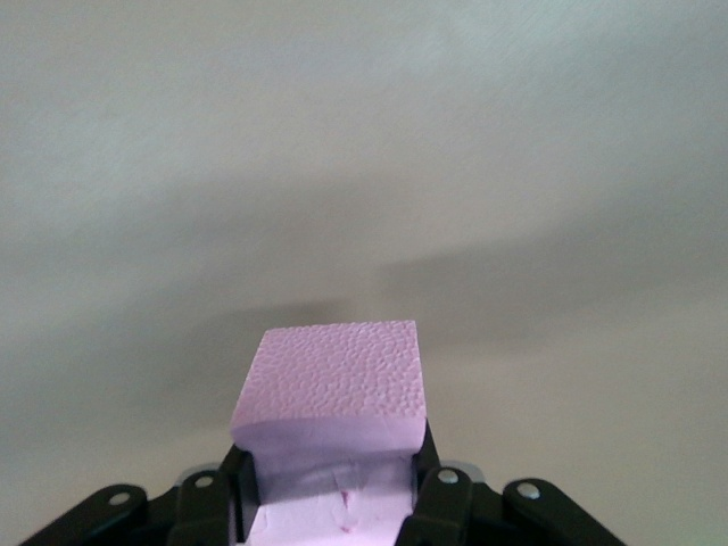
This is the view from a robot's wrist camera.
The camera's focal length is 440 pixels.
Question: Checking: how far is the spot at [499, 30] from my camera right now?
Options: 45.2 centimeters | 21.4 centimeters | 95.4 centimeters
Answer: 21.4 centimeters

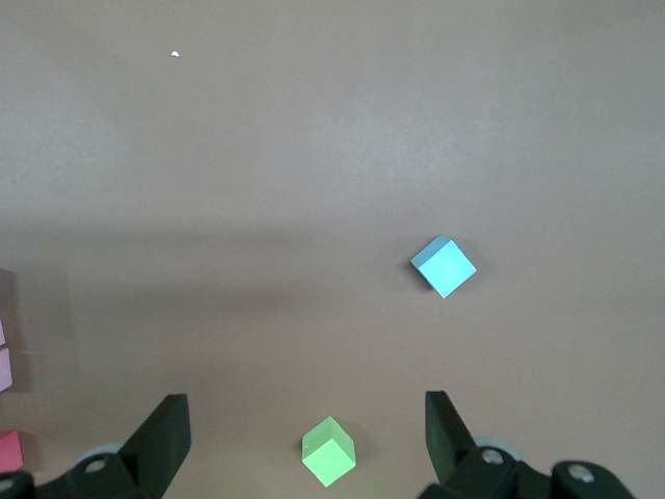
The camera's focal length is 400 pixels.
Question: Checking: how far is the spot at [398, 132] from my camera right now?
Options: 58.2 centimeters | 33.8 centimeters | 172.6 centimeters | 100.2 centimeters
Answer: 58.2 centimeters

